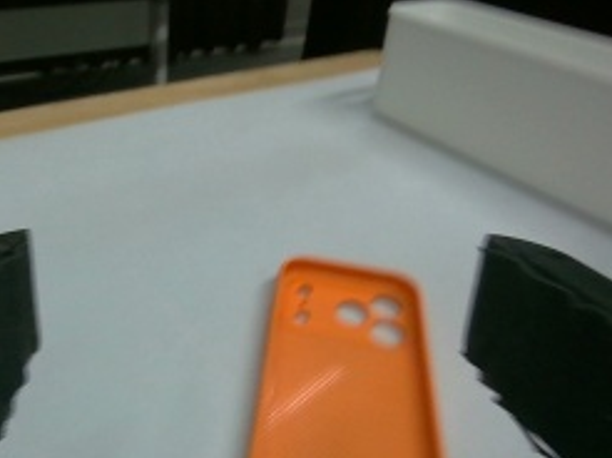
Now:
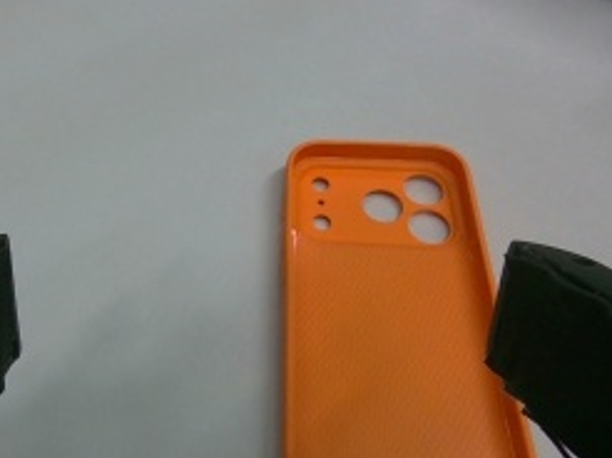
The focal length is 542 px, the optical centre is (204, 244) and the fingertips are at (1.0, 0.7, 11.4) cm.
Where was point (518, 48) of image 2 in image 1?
[472, 224]
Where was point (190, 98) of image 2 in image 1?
[208, 220]
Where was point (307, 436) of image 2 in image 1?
out of view
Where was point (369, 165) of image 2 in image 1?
[345, 281]
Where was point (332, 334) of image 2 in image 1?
[298, 397]
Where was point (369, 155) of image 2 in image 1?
[347, 273]
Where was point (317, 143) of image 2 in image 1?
[306, 257]
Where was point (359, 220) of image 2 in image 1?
[332, 320]
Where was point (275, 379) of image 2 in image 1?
[247, 425]
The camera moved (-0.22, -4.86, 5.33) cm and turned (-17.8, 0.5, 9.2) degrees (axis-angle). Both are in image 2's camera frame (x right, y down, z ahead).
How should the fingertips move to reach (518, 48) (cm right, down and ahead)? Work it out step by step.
Same point in image 1: (472, 224)
Lens distortion: small
Without the rotation = (472, 224) rotated by (17.8, -0.5, -9.2) degrees = (465, 2)
Disparity in x = 465 - 518 = -53 px
Pixels from centre = 465 - 204 = 261 px
Depth = (focal length · move right - pixels from centre · move ahead) / disparity = (542 · (-0.22) - 261 · 5.33) / (-53) = (-119.24 - 1391.13) / (-53) = -1510.37 / (-53) = 28.5 cm
Right of the camera ≈ 16.7 cm
Down from the camera ≈ -10.4 cm
From the fingertips = (right, down, depth) - fingertips = (16.7, -10.4, 28.5) - (1.0, 0.7, 11.4) = (15.7, -11.1, 17.1) cm
Between the fingers? no
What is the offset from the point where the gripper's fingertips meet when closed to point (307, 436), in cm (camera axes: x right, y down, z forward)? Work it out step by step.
Same point in image 1: out of view, so can't triangulate
Depth by eye ≈ 17.3 cm
Right of the camera = (x - centre x) · depth / focal length = (307 - 204) · 17.3 / 542 = 3.3 cm
Down from the camera = (y - centre y) · depth / focal length = (436 - 244) · 17.3 / 542 = 6.1 cm
From the fingertips = (right, down, depth) - fingertips = (3.3, 6.1, 17.3) - (1.0, 0.7, 11.4) = (2.3, 5.4, 5.9) cm
Between the fingers? no
